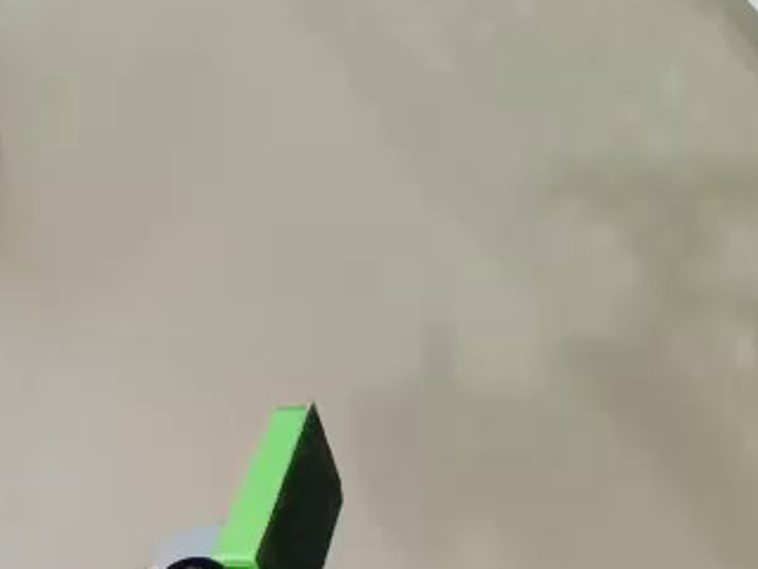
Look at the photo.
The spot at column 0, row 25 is 0.0 cm above the table.
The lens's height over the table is 24.5 cm.
